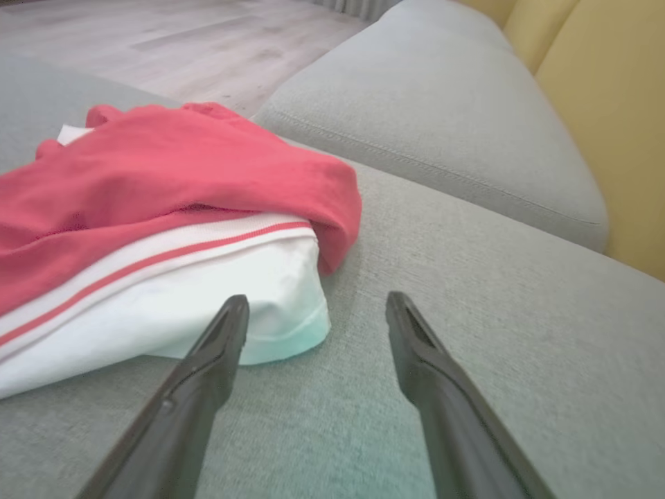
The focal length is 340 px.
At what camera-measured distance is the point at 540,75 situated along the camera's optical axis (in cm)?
119.9

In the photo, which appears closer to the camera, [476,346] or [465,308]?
[476,346]

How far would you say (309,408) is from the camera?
14.3 cm

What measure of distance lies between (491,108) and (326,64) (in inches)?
11.68

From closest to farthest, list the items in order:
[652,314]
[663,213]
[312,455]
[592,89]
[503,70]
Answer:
[312,455] < [652,314] < [663,213] < [592,89] < [503,70]

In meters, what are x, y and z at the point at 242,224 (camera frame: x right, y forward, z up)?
(-0.039, 0.148, 0.011)

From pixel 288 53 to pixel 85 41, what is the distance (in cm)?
95.3

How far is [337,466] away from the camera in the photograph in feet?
0.427

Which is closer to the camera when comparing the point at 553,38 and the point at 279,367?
the point at 279,367

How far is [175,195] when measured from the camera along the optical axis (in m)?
0.141

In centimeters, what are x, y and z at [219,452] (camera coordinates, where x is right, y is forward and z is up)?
(-4.4, 12.3, -7.9)

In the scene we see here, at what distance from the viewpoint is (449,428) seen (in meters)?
0.064

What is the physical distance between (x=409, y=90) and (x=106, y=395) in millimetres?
586

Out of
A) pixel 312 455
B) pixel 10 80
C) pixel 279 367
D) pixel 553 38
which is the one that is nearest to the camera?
pixel 312 455

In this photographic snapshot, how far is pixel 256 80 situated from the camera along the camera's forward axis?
148.7cm

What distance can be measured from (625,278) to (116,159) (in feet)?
1.330

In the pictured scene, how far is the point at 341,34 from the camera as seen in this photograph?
248.7cm

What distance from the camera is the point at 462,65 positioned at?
801 mm

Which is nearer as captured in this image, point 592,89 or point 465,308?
point 465,308

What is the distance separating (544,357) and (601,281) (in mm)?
142

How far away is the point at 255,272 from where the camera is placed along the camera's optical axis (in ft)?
0.449

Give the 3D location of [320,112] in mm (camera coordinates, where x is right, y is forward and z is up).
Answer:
(-18, 496, 192)

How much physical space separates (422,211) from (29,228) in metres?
0.262
